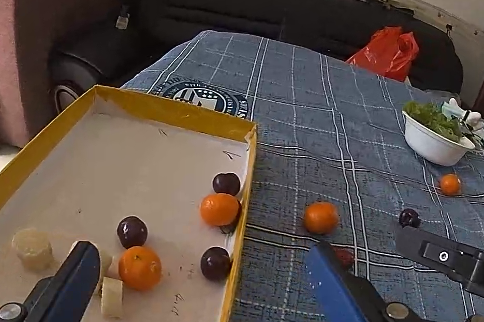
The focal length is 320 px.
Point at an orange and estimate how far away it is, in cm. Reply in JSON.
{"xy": [218, 209], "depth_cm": 29.0}
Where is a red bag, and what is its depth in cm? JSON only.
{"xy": [391, 50], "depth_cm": 103.1}
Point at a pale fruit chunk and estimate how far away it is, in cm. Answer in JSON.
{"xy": [31, 244], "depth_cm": 21.9}
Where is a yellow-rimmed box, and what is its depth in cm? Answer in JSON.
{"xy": [123, 153], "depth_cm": 37.0}
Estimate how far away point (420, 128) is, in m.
0.413
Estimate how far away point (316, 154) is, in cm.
42.6
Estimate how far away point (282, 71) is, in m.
0.650
